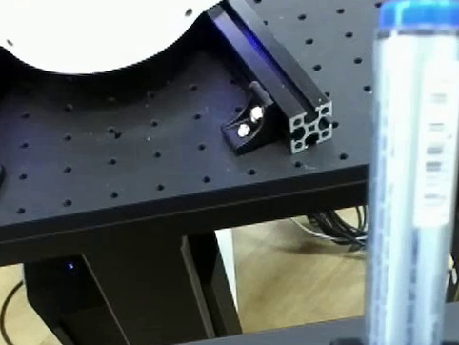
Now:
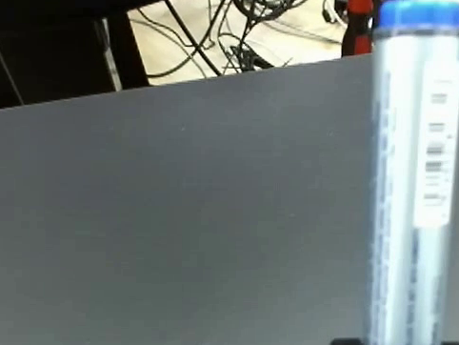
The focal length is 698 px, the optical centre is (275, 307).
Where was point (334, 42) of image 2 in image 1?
hidden
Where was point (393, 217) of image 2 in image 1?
moved
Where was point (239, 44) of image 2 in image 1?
hidden
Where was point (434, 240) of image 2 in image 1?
moved
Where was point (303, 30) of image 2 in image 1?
hidden
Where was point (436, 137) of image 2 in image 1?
moved
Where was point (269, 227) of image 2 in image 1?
out of view
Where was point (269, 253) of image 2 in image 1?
out of view
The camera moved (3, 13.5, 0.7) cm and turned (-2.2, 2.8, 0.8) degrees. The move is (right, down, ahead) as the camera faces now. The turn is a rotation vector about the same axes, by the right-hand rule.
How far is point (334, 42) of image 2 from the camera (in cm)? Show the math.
In image 1: hidden, so can't triangulate
Estimated depth ≈ 150.9 cm
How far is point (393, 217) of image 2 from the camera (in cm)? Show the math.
In image 1: it moved, so can't triangulate
Estimated depth ≈ 14.9 cm
